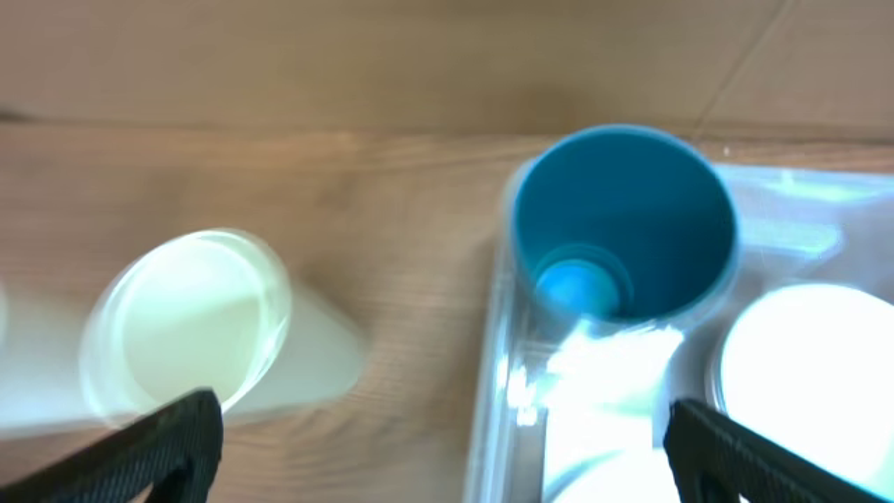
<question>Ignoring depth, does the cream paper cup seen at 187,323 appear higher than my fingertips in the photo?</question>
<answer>Yes.</answer>
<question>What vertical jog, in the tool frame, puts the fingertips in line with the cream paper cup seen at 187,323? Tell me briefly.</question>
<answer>Go 5.8 centimeters down.</answer>
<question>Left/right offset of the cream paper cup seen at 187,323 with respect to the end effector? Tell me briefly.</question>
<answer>I'd say 13.0 centimeters to the left.</answer>
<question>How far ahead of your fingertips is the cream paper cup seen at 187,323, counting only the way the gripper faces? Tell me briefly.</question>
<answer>Roughly 11.6 centimeters.</answer>
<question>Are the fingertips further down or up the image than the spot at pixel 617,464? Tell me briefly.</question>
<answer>The fingertips are further up in the image.</answer>
